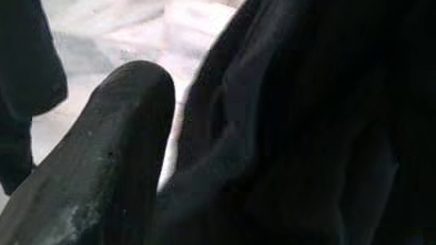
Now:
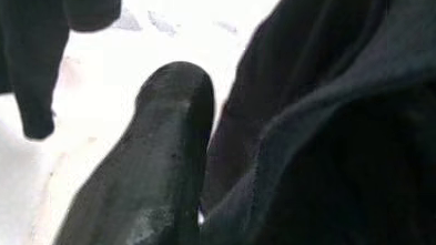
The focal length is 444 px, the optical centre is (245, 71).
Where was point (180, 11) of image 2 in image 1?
[153, 47]
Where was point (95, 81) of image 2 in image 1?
hidden
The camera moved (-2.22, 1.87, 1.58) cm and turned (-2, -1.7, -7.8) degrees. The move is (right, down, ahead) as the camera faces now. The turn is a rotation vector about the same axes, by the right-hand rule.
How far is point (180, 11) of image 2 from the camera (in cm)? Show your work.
In image 1: (153, 47)
Lens distortion: small
With the camera's turn undone = (153, 47) rotated by (2, 1.7, 7.8) degrees = (172, 20)
Shift in y = 20 - 11 = 9 px, too small to triangulate
Depth ≈ 101.0 cm
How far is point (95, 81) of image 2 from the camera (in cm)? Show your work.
In image 1: hidden, so can't triangulate
Depth ≈ 85.6 cm
